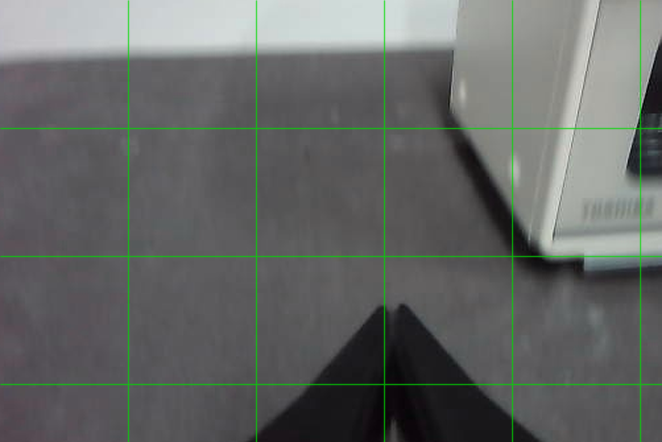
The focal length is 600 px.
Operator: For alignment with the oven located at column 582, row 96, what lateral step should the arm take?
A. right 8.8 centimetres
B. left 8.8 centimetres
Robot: A.
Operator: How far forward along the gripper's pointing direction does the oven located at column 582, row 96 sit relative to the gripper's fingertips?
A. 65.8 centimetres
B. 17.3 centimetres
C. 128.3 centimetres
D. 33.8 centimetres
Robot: B.
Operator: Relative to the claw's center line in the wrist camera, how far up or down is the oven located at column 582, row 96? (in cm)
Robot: Up 0.8 centimetres.
